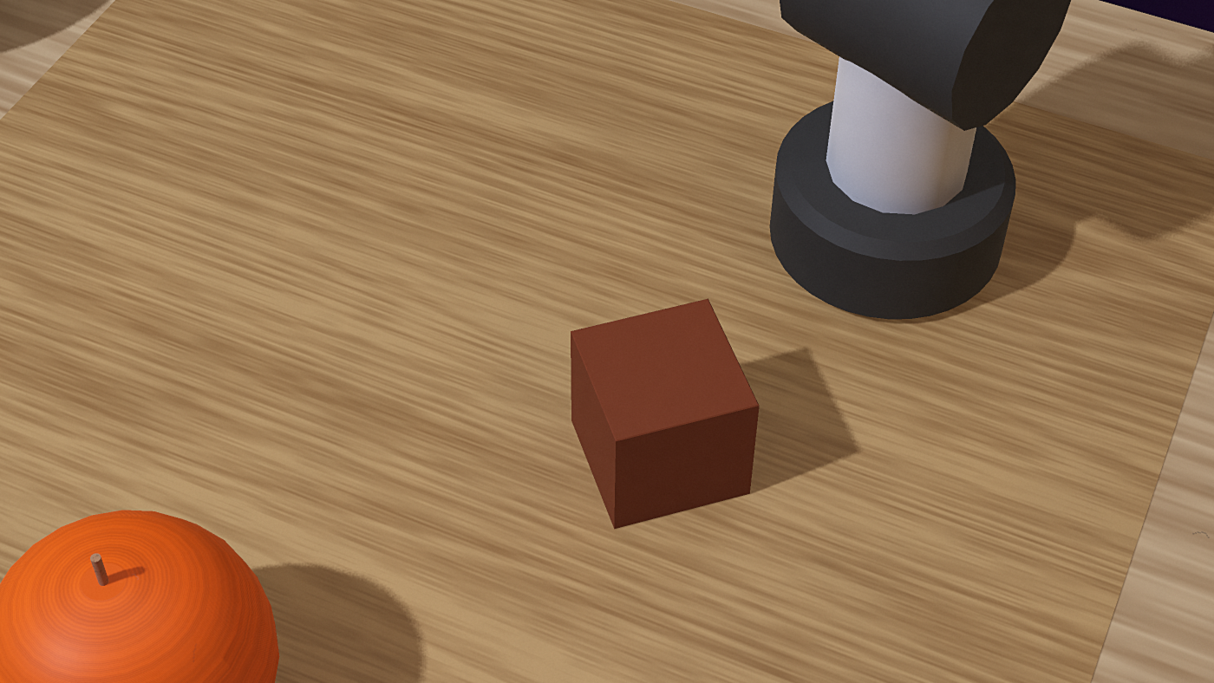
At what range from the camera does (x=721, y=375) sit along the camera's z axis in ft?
1.80

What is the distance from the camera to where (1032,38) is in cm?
55.6

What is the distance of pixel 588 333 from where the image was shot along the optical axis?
0.56 metres

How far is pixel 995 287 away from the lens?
0.63 meters

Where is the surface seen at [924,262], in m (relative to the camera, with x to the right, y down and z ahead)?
(0.097, -0.024, 0.593)

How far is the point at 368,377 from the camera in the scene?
600 millimetres

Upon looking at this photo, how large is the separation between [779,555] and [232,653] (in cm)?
16.5

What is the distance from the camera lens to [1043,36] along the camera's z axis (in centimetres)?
56.2

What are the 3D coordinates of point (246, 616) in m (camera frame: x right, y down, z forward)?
(-0.089, 0.068, 0.481)

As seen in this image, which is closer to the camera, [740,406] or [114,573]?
[114,573]

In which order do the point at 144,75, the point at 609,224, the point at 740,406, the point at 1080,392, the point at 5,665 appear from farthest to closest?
the point at 144,75 > the point at 609,224 > the point at 1080,392 > the point at 740,406 > the point at 5,665

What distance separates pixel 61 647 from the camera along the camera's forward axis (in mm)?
460

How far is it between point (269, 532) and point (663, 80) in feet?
0.75

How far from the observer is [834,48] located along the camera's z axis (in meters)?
0.56

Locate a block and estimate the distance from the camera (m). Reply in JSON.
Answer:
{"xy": [662, 413], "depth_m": 0.538}

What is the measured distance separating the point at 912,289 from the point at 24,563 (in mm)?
277

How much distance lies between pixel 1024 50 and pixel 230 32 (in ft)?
0.98

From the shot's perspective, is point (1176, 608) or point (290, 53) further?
point (290, 53)
